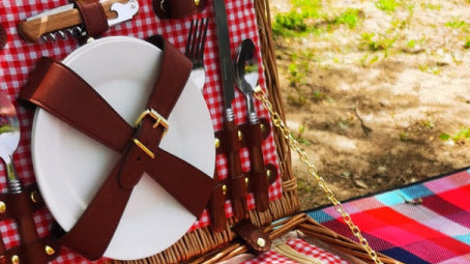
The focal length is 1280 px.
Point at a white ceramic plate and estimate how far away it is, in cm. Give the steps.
Location: (95, 160)
Edges: (116, 36), (124, 258)
Apparent size = sqrt((124 - 116)^2 + (258 - 36)^2) = 222 px
Actual size: about 17.2 cm
Distance = focal length * actual size / apparent size = 1280 * 17.2 / 222 = 99.2 cm
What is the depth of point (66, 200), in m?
0.97
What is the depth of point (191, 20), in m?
1.02
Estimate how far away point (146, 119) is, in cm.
99.0
